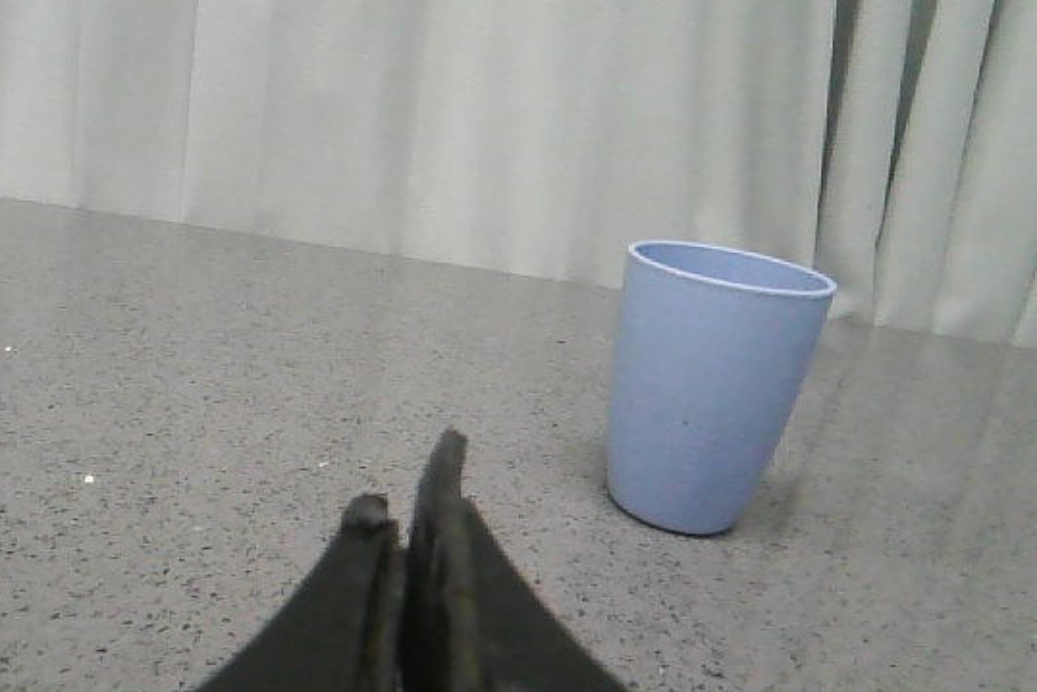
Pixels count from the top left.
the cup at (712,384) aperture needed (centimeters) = 6.9
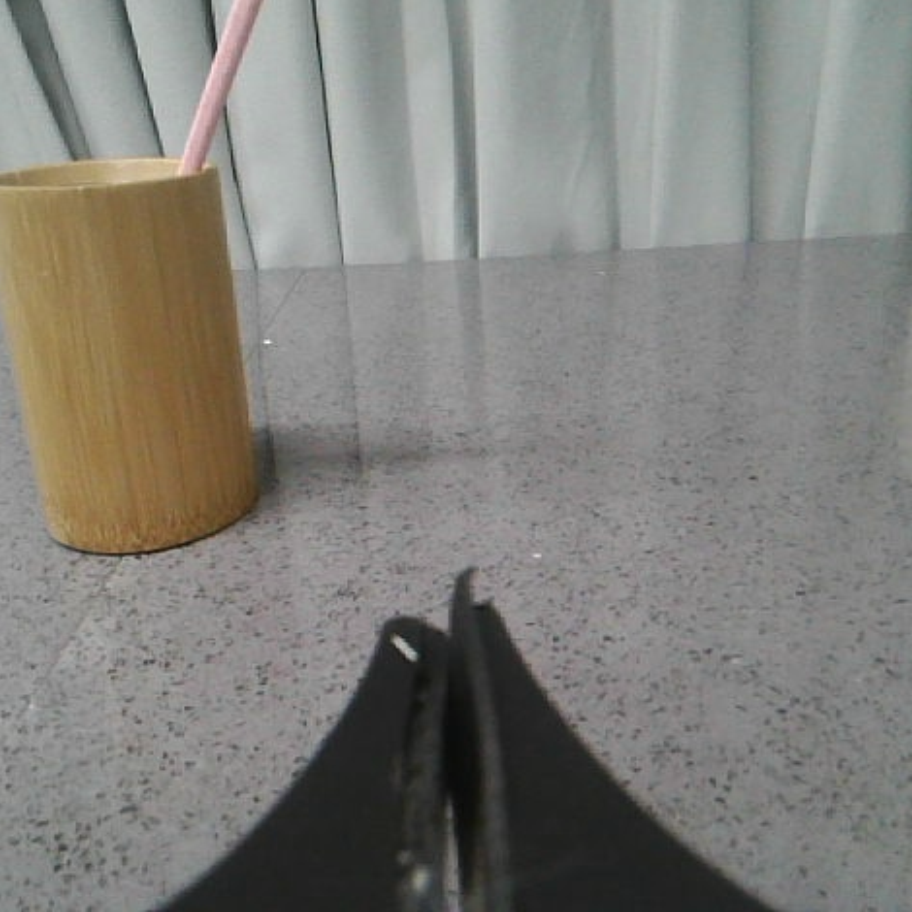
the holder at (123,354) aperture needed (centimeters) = 7.7
